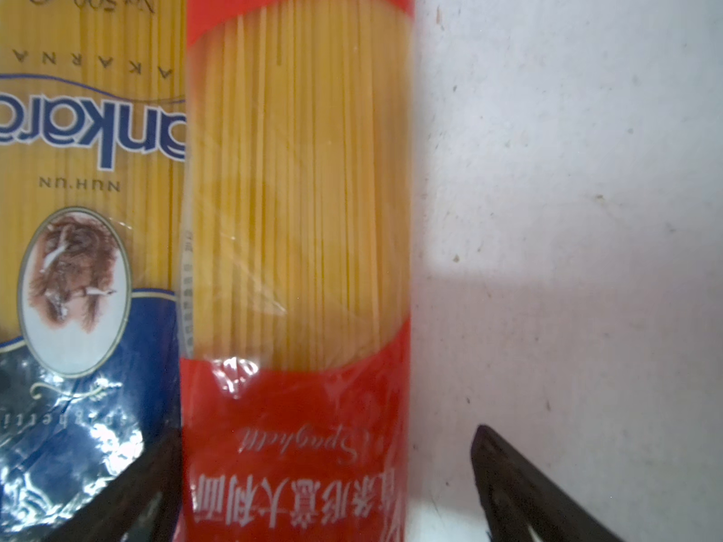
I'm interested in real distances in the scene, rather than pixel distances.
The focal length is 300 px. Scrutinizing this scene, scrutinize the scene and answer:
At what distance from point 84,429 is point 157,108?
11.3 centimetres

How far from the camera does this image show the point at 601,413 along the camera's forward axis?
0.386 feet

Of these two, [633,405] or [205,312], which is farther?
[633,405]

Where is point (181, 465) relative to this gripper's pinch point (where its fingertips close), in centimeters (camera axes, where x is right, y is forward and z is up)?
(-4.0, -0.9, -0.4)

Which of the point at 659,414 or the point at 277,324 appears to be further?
the point at 659,414

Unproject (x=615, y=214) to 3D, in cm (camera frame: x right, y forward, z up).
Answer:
(8.7, 11.9, 1.9)

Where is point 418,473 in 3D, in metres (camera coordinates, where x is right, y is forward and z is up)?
(0.021, 0.120, -0.073)

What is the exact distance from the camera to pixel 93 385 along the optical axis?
0.097 metres

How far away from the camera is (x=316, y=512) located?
9.0 cm

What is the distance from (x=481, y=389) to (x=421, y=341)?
2.7cm

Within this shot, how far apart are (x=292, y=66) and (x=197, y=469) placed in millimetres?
118

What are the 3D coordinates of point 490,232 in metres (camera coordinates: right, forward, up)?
(0.047, 0.121, 0.013)

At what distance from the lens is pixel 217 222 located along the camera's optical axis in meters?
0.090

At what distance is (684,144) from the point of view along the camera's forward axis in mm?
118

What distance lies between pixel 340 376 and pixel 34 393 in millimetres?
110

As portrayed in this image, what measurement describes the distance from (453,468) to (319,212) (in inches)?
4.02

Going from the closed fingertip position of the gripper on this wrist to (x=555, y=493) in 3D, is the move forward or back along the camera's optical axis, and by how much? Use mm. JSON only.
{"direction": "back", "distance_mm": 22}

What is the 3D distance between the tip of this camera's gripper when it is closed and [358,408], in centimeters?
1.6

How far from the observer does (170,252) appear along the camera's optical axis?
106 mm

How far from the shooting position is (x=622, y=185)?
0.389 feet

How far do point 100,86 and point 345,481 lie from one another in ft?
0.498

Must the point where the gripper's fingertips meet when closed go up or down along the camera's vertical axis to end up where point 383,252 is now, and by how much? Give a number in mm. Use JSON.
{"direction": "up", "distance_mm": 56}

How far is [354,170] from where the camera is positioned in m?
0.096

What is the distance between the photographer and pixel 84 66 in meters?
0.097
